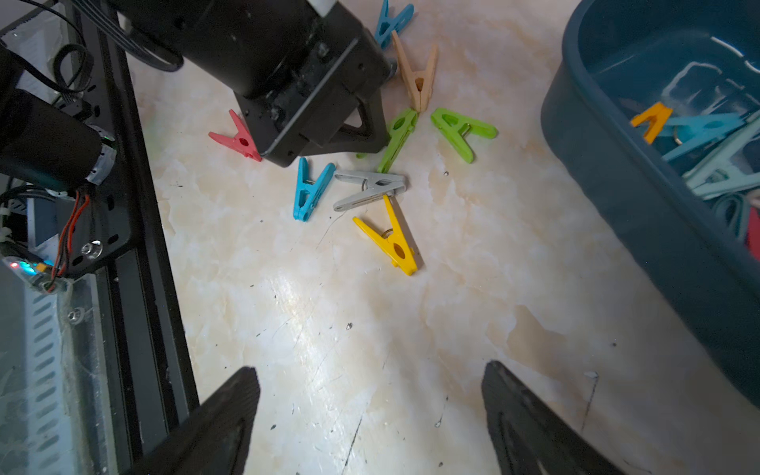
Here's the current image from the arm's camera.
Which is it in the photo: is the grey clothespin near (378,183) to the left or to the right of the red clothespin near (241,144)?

right

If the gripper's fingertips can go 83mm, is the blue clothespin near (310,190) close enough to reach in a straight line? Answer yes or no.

No.

